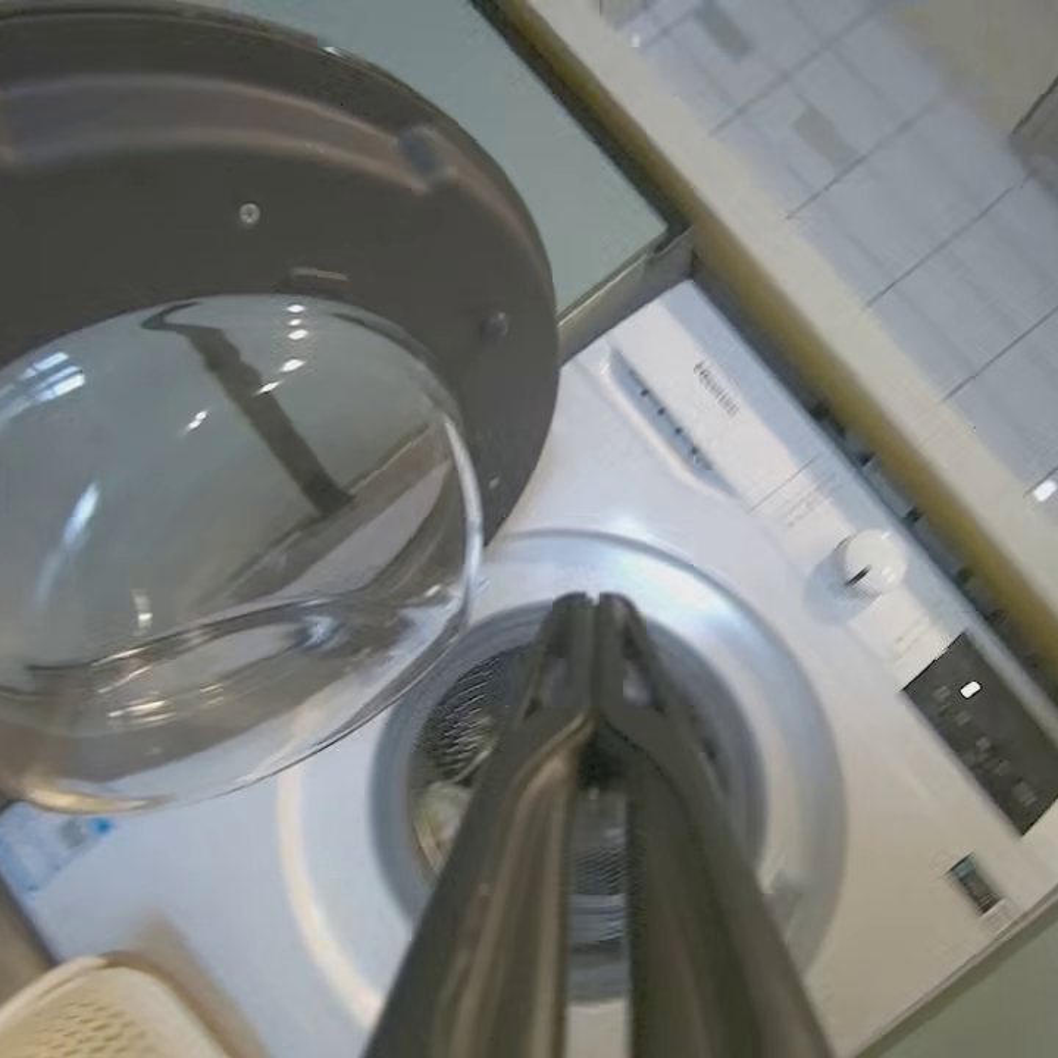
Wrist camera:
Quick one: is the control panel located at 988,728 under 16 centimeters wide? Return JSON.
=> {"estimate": true}
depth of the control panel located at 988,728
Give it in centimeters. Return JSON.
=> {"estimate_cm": 56.8}
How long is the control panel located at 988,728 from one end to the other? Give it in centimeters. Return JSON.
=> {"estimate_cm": 14.5}
